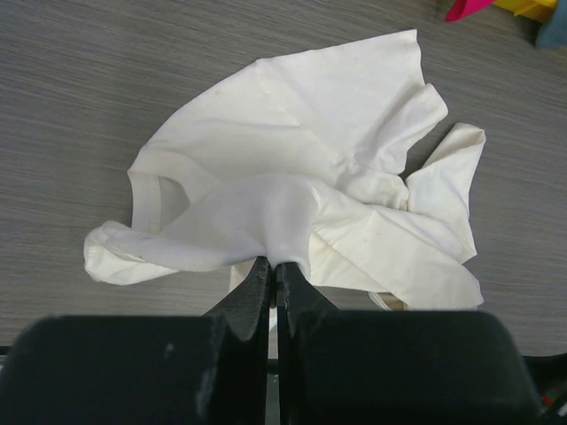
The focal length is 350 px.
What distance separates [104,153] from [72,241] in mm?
98

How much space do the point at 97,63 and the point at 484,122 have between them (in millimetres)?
475

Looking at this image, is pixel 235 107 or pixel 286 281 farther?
pixel 235 107

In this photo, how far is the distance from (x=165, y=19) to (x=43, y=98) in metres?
0.14

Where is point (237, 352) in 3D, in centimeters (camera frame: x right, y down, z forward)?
(-0.6, 1.8, 4.4)

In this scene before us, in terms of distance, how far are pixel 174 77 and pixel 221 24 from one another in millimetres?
77

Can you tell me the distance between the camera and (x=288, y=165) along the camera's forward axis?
0.40 metres

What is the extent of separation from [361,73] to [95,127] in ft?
0.98

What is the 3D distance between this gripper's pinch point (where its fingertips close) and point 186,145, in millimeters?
263

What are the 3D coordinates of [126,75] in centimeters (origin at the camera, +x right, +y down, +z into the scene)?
(-16.1, -14.2, 35.2)

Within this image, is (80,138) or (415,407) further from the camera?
(80,138)

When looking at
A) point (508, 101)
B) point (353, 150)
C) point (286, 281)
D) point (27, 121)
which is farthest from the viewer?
point (508, 101)

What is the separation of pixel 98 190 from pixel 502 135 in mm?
516

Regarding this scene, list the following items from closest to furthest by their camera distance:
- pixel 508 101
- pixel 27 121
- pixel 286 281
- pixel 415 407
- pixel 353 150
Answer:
1. pixel 415 407
2. pixel 286 281
3. pixel 27 121
4. pixel 353 150
5. pixel 508 101

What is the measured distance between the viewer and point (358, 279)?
427 millimetres

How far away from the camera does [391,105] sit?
423 millimetres

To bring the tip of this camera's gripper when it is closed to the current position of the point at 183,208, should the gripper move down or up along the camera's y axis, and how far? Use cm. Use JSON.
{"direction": "up", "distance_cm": 2.5}

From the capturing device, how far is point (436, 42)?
0.43 metres

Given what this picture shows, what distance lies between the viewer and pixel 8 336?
0.36 meters

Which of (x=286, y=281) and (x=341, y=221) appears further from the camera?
(x=341, y=221)

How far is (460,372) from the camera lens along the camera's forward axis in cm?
3.1

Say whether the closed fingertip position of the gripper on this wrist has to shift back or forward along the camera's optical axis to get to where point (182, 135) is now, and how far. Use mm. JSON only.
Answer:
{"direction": "forward", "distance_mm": 221}

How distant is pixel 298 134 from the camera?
0.40 metres

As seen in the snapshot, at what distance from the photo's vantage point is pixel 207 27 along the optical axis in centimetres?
36.5

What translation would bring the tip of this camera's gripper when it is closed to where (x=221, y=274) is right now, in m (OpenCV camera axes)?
(-0.069, 0.052, 0.254)

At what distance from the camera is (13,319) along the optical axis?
356 millimetres

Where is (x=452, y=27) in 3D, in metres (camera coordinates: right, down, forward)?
(0.213, -0.237, 0.437)
